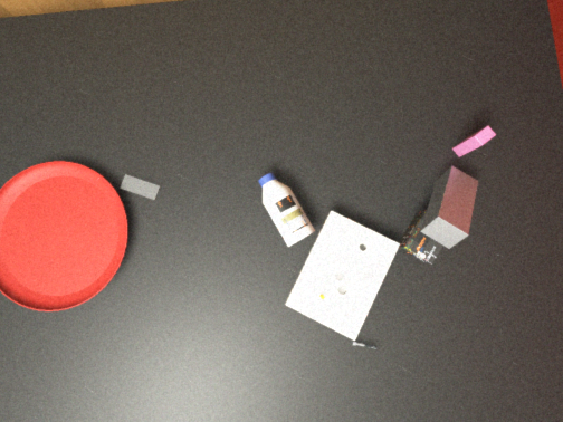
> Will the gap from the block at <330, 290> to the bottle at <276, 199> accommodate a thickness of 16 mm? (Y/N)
N
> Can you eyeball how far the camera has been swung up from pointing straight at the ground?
6 degrees
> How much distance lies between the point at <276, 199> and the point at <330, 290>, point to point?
181 mm
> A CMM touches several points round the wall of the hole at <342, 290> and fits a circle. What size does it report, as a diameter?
16 mm
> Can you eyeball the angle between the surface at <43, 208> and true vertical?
90 degrees
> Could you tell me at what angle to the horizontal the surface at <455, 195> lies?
34 degrees
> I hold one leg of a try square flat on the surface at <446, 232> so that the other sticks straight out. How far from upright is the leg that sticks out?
56 degrees
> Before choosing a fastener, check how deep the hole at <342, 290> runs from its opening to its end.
10 mm
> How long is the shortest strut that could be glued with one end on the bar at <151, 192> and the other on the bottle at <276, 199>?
189 mm
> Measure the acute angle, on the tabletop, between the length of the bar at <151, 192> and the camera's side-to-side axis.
19 degrees
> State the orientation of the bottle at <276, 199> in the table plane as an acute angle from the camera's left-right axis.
60 degrees
